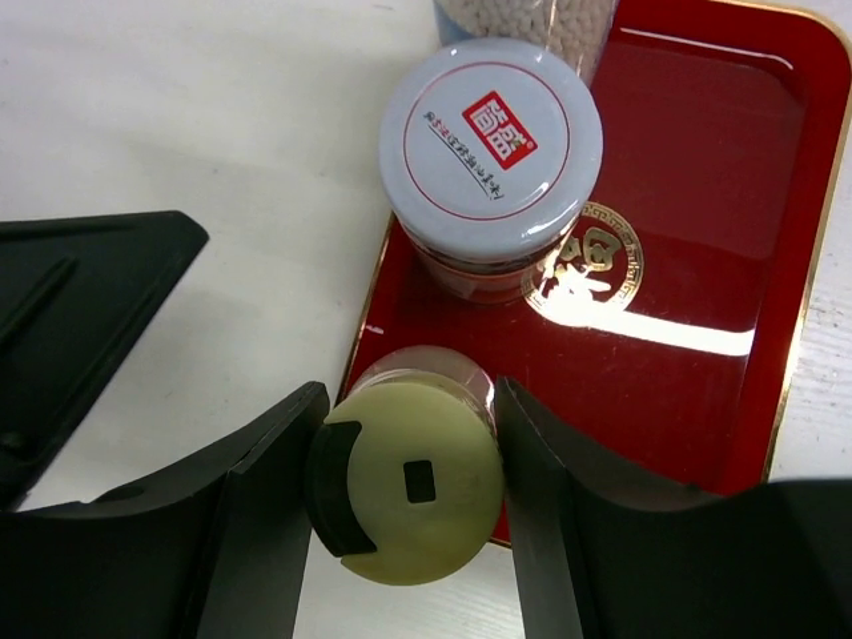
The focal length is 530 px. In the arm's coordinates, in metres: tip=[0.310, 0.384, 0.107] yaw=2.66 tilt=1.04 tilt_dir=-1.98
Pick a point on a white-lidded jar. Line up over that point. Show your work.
White-lidded jar: at (493, 136)
Where the gripper would land: (410, 392)
Offset right in the image ≈ 0.026 m
Offset up in the image ≈ 0.067 m
Image right, in the arm's axes = (cos(yaw), sin(yaw)) = (cos(2.66), sin(2.66)) = (-0.886, 0.463)
Image up, in the arm's axes = (-sin(yaw), cos(yaw)) = (-0.463, -0.886)
Move = offset right * image right + offset up * image up = 0.026 * (-0.886, 0.463) + 0.067 * (-0.463, -0.886) = (-0.054, -0.047) m
Goal = tip + move = (0.310, 0.384) + (-0.054, -0.047) = (0.256, 0.337) m
Length of the move = sqrt((-0.054)^2 + (-0.047)^2) = 0.072 m
Lined up before the move (within 0.02 m)? 0.072 >= 0.02, so no
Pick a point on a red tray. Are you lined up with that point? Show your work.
Red tray: at (723, 96)
Where the gripper would land: (410, 392)
Offset right in the image ≈ 0.128 m
Offset up in the image ≈ 0.129 m
Image right, in the arm's axes = (cos(yaw), sin(yaw)) = (cos(2.66), sin(2.66)) = (-0.886, 0.463)
Image up, in the arm's axes = (-sin(yaw), cos(yaw)) = (-0.463, -0.886)
Move = offset right * image right + offset up * image up = 0.128 * (-0.886, 0.463) + 0.129 * (-0.463, -0.886) = (-0.173, -0.055) m
Goal = tip + move = (0.310, 0.384) + (-0.173, -0.055) = (0.137, 0.329) m
Length of the move = sqrt((-0.173)^2 + (-0.055)^2) = 0.182 m
Lined up (within 0.02 m)? 0.182 >= 0.02, so no
